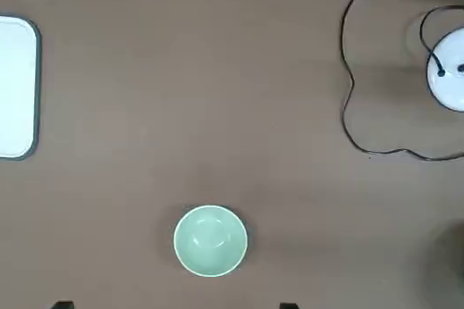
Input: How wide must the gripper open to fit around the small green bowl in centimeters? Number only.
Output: 12.9
